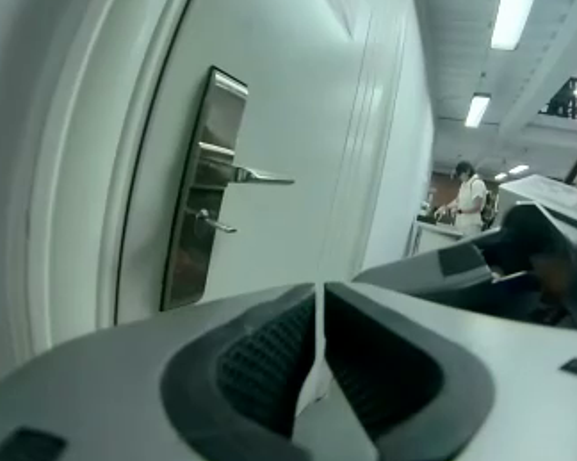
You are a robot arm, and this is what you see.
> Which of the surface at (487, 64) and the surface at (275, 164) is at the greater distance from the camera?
The surface at (487, 64).
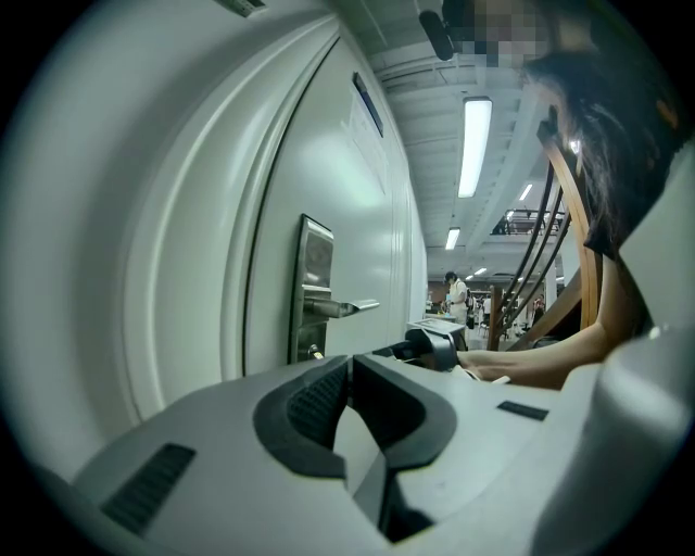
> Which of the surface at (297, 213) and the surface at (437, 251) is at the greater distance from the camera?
The surface at (437, 251).
